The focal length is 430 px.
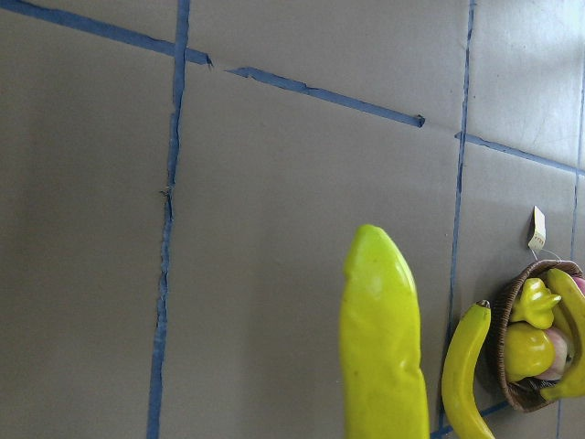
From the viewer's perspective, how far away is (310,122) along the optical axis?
40.8cm

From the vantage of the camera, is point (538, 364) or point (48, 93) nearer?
point (48, 93)

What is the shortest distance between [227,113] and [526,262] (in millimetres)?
573

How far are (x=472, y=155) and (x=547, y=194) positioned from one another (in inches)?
9.87

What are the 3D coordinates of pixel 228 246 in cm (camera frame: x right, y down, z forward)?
(-5.4, 2.1, 36.1)

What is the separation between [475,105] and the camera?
58.0 centimetres

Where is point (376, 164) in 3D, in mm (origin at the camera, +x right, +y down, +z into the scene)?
(91, -63, 467)

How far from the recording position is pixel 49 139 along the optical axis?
0.28 m

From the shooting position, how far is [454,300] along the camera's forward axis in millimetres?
574

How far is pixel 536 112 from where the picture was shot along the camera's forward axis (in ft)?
2.27

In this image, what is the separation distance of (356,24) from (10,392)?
1.421ft

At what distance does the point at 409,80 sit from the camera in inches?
19.43

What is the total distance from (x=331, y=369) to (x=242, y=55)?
0.32 m

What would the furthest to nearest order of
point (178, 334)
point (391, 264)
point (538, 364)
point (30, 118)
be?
1. point (538, 364)
2. point (178, 334)
3. point (30, 118)
4. point (391, 264)

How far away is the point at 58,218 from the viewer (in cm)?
28.3

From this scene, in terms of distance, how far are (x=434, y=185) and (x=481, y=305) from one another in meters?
0.17

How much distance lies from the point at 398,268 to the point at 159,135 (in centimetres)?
22.0

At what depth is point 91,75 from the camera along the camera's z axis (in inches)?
11.42

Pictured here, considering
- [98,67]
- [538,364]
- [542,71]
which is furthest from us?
[542,71]

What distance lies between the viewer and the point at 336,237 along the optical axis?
0.44 meters

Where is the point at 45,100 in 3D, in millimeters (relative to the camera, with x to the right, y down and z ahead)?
(-160, -79, 274)

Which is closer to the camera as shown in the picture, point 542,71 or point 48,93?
point 48,93
